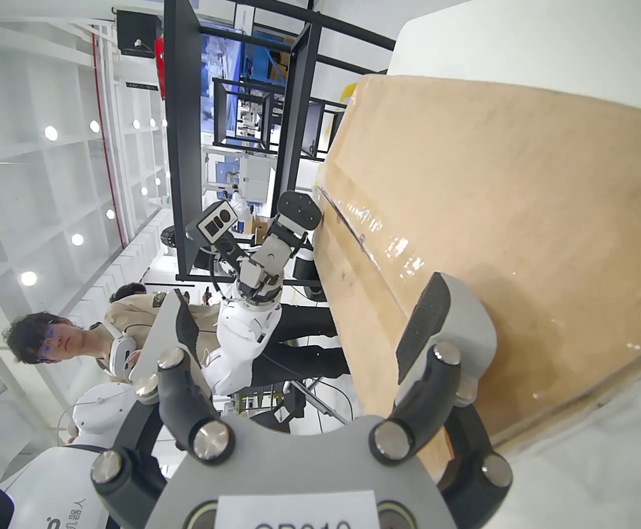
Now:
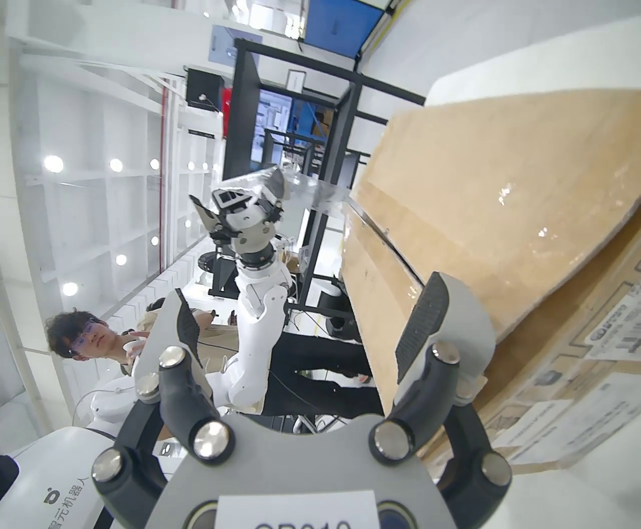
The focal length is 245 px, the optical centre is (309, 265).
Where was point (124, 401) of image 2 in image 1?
[109, 411]
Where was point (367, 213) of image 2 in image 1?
[337, 206]
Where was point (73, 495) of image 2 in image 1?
[74, 520]
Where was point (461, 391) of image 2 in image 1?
on the gripper
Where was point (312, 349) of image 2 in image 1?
[294, 321]
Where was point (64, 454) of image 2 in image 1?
[54, 479]
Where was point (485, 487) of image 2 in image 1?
on the gripper
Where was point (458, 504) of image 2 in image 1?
on the gripper
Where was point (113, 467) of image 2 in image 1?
on the gripper
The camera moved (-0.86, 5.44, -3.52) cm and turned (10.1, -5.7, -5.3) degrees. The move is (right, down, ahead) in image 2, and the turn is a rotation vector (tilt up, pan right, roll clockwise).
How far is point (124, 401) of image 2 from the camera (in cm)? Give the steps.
Match in image 1: (109, 411)
Lens distortion: small
With the camera's turn undone = (109, 411) rotated by (-10.1, 5.7, 5.3) degrees = (112, 442)
Disparity in y = 442 - 401 = 41 px
Pixels from centre = 442 - 265 = 177 px
Depth = (focal length * move down - pixels from centre * move ahead) / disparity = (245 * 5.44 - 177 * (-3.52)) / 41 = (1332.8 - (-623.04)) / 41 = 1955.84 / 41 = 47.7 cm
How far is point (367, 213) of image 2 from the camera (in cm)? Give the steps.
Match in image 1: (337, 206)
Lens distortion: small
With the camera's turn undone = (337, 206) rotated by (-10.1, 5.7, 5.3) degrees = (364, 254)
Disparity in y = 254 - 213 = 41 px
Pixels from centre = 254 - 265 = -11 px
Depth = (focal length * move down - pixels from centre * move ahead) / disparity = (245 * 5.44 - (-11) * (-3.52)) / 41 = (1332.8 - 38.72) / 41 = 1294.08 / 41 = 31.6 cm
